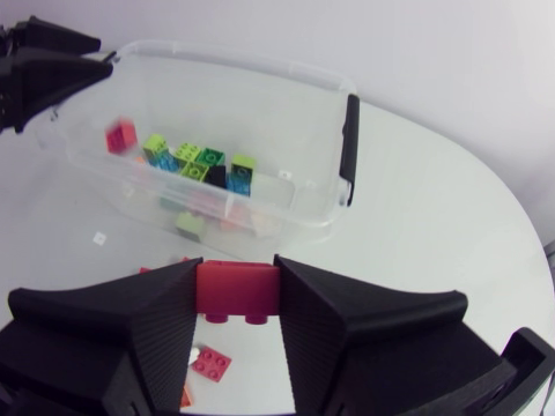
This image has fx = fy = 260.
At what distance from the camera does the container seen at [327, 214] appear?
15.8 cm
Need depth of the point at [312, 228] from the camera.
15.4 cm
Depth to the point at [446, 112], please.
48.5 cm
